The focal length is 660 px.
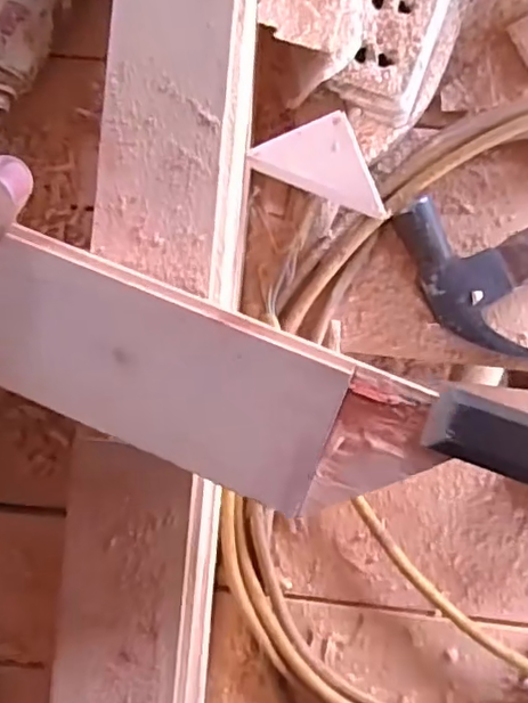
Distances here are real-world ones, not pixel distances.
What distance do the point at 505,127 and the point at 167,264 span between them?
247 millimetres

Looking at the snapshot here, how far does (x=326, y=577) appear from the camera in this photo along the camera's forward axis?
0.434 meters

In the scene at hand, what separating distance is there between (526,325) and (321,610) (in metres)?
0.229

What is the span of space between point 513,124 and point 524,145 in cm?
2.4

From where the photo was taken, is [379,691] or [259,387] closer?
[259,387]

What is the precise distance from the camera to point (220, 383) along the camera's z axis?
23.5 cm

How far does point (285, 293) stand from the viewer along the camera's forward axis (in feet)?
1.372

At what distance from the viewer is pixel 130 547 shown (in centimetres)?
29.2

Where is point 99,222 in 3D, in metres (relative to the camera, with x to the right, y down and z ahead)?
(-0.073, -0.057, 0.288)

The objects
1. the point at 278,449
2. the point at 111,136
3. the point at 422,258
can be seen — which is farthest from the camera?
the point at 422,258

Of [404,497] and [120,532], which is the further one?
[404,497]

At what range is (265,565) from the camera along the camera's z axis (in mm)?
423

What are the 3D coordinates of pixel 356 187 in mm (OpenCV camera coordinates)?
(50, -90, 356)

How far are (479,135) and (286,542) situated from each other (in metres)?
0.288

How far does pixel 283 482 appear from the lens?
0.232 m

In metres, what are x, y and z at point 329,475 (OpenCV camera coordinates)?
(0.024, 0.045, 0.242)

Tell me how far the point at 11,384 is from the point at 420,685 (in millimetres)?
338

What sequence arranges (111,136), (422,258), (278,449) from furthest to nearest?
1. (422,258)
2. (111,136)
3. (278,449)

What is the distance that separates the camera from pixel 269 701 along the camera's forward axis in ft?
1.428

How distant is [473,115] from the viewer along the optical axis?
417mm

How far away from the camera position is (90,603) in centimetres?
29.5

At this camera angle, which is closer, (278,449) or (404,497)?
(278,449)
